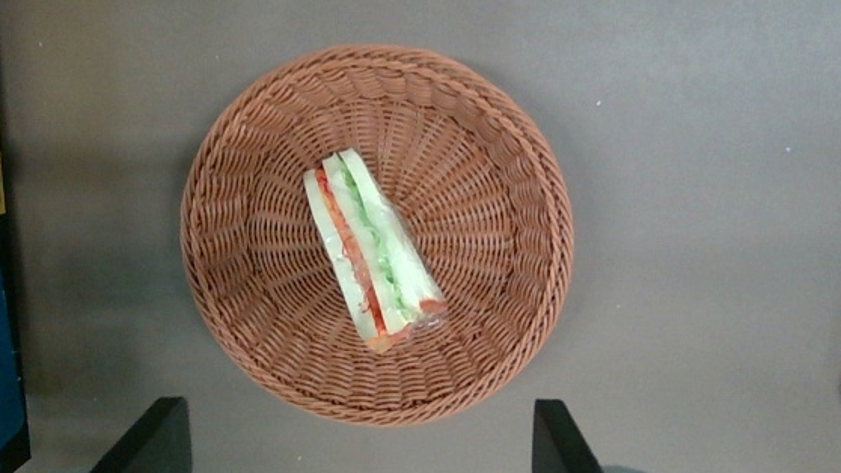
**Question:** Please state which is smaller in reality, the sandwich or the basket at pixel (467, 167).
**Answer:** sandwich

**Question:** Along the camera's axes, how far is it from the basket at pixel (467, 167) to the sandwich at pixel (394, 299) in each of left/right, up/down and forward/back? Report lengths in cm.
**Answer:** 5.6 to the left, 9.3 down, 8.0 back

